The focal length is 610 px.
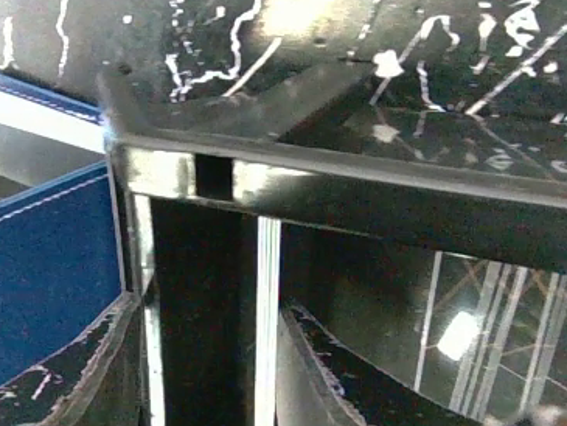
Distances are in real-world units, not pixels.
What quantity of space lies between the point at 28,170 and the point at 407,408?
0.17 meters

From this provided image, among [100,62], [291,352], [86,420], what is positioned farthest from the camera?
[100,62]

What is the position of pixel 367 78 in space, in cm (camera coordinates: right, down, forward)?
(1.9, -3.2, 14.8)

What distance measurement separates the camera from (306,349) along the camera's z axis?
10.5 cm

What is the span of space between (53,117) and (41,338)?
0.261 ft

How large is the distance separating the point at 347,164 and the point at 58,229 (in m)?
0.09

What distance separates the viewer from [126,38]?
17.5 cm

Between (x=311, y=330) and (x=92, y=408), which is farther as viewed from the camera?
(x=311, y=330)

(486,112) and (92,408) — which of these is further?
(486,112)

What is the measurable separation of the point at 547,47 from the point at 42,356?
0.14 m

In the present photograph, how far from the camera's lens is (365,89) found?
0.488 feet

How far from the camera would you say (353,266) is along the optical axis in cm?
15.6

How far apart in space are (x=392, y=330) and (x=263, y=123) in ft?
0.26

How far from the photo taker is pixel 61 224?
146 mm

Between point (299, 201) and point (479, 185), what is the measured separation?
2.3 cm

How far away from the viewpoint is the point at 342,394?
8.6 cm

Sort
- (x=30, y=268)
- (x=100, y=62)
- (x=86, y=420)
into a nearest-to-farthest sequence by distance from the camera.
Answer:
(x=86, y=420) < (x=30, y=268) < (x=100, y=62)

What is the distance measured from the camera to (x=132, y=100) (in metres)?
0.11

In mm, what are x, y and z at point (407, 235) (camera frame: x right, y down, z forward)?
(16, 3, 81)

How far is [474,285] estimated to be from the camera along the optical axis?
0.473 ft

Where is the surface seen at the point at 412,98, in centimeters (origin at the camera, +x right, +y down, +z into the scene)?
(3.1, -2.8, 15.3)

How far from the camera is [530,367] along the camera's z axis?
0.15 metres
